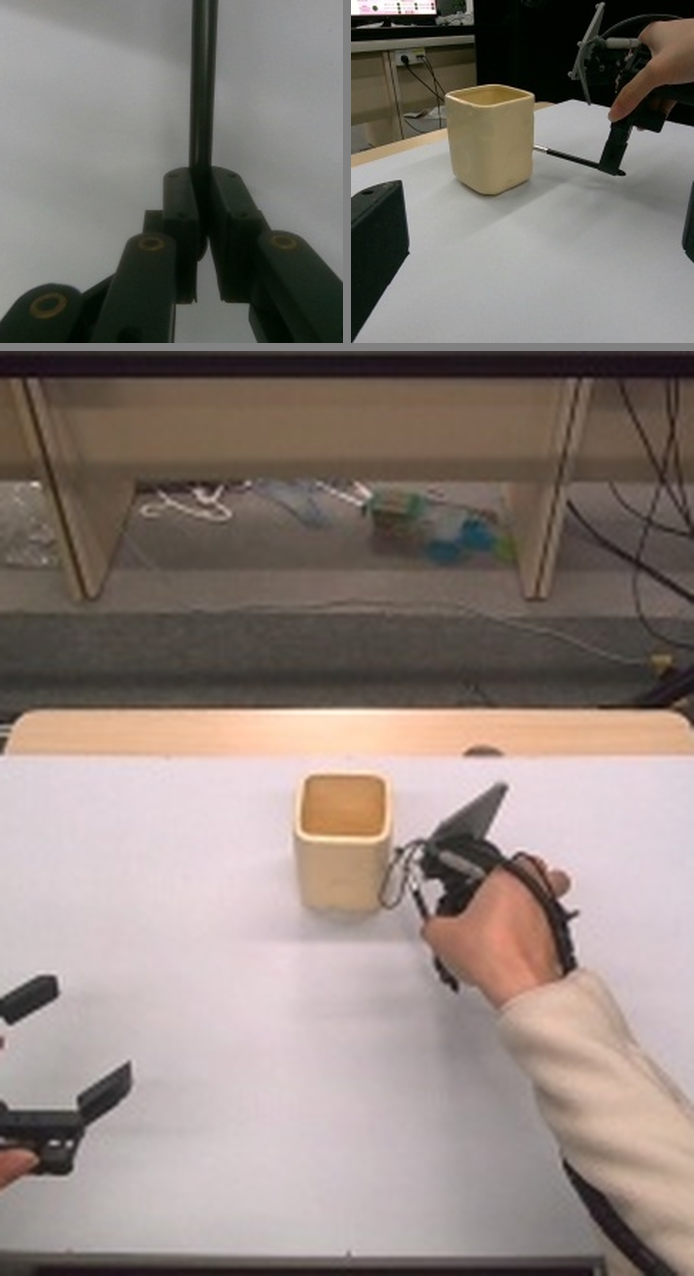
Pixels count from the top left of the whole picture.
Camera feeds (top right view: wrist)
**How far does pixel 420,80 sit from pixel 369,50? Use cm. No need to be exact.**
roughly 29 centimetres

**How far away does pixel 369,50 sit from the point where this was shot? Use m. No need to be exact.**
Pixel 369,50 sits about 1.45 metres away.

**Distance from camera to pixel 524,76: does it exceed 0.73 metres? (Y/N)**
Y

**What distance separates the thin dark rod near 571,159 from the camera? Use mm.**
408 millimetres or so.

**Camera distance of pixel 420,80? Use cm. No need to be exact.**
168 centimetres, roughly.

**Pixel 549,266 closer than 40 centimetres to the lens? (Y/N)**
Y

